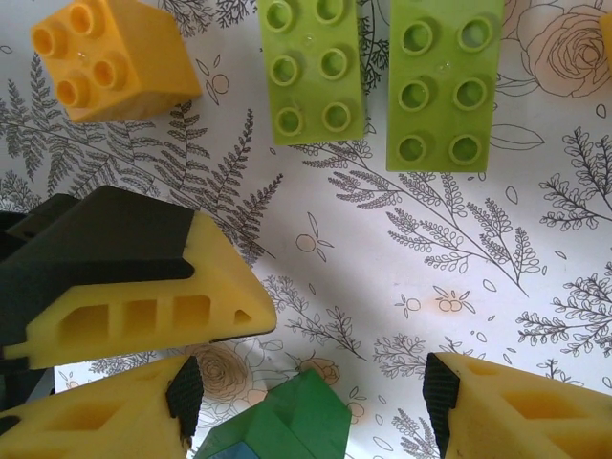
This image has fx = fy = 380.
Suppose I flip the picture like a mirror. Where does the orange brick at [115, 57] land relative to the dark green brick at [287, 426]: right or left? Right.
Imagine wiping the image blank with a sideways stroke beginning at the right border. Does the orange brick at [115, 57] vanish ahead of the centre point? No.
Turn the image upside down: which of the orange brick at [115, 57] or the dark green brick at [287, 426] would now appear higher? The dark green brick.
